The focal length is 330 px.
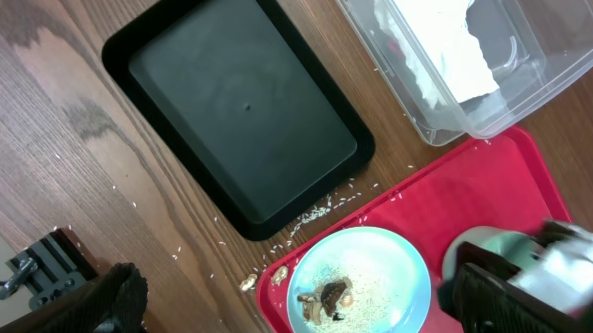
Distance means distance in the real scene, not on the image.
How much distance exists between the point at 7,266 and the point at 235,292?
27.3 centimetres

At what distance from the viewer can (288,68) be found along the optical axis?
15.59 inches

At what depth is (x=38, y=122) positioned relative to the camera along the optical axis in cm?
38.0

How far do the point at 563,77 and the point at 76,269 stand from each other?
0.576m

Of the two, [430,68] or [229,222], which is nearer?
[430,68]

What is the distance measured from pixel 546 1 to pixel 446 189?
24.2 centimetres

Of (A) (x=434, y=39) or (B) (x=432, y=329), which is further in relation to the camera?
(B) (x=432, y=329)

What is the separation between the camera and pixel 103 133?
38.7 cm

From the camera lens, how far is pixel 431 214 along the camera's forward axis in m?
0.427

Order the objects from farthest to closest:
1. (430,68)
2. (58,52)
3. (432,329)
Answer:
1. (432,329)
2. (58,52)
3. (430,68)

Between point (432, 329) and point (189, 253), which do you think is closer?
point (189, 253)

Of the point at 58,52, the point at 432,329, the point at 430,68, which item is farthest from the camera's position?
the point at 432,329

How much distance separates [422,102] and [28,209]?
0.489m

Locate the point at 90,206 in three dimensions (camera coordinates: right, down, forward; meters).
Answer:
(-0.250, 0.048, 0.394)

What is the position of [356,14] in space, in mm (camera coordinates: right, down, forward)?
(72, -183, 388)

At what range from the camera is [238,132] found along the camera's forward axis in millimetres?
399

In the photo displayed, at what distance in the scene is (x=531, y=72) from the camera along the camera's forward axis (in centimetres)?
40.6

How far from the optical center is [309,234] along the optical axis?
418 millimetres

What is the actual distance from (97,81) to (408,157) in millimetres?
390

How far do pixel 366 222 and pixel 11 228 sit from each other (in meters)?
0.433

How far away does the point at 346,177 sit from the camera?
41.1cm

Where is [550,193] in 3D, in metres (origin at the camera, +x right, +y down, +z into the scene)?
(0.344, 0.037, 0.430)

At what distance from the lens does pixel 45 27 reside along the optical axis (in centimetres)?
37.1
